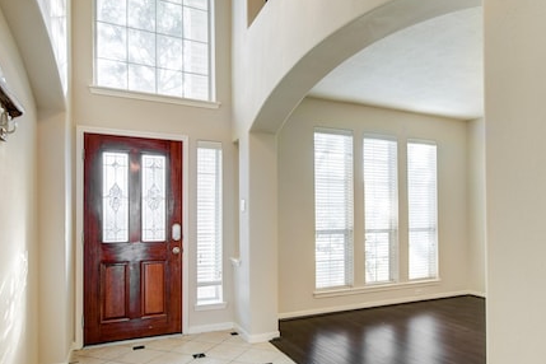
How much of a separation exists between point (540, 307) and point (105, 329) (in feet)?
13.0

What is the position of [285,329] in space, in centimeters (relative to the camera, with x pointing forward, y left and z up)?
(423, -16, -175)

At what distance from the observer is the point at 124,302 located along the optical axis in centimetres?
393

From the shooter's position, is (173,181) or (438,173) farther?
(438,173)

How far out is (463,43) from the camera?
347cm

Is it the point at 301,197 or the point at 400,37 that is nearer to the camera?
the point at 400,37

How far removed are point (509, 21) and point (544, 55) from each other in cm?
20

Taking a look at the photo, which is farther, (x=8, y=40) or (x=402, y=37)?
(x=402, y=37)

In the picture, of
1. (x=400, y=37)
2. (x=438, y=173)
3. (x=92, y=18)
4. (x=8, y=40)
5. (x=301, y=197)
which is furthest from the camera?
(x=438, y=173)

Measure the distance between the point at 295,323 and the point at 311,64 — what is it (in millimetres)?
3052

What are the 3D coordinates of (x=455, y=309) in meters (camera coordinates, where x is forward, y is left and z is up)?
(4.97, -2.60, -1.83)

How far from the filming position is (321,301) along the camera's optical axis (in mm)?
4884

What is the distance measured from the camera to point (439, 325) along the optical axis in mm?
4267

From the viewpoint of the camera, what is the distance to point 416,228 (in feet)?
18.7

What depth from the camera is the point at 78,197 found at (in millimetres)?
3837

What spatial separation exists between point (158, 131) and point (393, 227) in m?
3.58

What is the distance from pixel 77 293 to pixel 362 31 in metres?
3.54

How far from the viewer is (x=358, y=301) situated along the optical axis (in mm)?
5092

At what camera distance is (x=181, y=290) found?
13.6 ft

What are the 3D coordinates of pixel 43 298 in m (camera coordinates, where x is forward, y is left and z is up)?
(3.19, 1.95, -1.01)

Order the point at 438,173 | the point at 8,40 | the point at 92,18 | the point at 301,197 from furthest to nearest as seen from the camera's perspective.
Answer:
the point at 438,173 → the point at 301,197 → the point at 92,18 → the point at 8,40

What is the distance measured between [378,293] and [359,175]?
1.77 metres

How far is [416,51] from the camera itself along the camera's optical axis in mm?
3669
